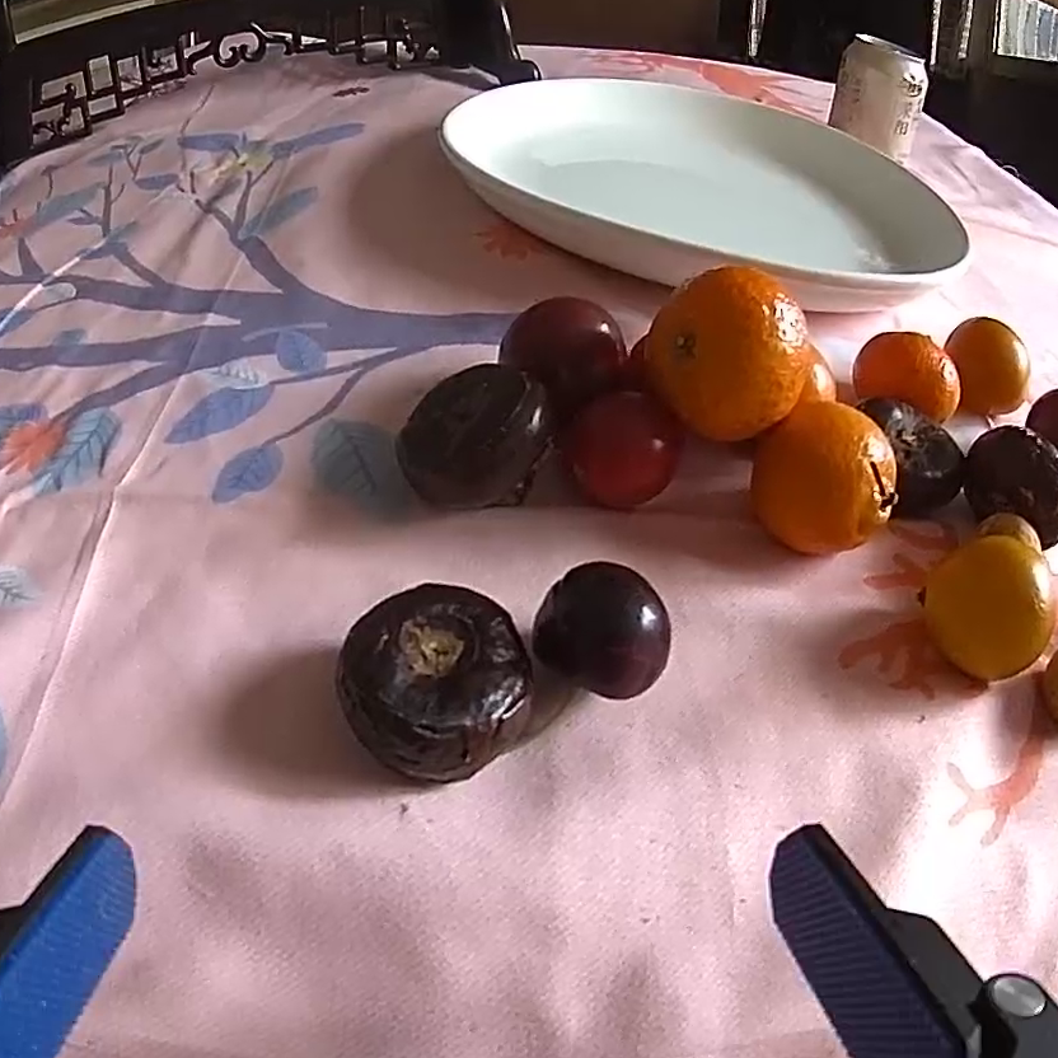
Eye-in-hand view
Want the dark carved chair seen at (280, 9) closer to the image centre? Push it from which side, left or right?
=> left
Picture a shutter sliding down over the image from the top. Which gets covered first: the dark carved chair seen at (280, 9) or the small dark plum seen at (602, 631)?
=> the dark carved chair
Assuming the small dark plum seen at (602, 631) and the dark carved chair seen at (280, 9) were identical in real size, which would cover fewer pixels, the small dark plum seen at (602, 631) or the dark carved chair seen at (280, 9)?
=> the dark carved chair
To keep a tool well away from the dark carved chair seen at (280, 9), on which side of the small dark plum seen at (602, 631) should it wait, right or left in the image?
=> right
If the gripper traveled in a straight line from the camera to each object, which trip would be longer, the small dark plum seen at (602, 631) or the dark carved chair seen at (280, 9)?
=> the dark carved chair
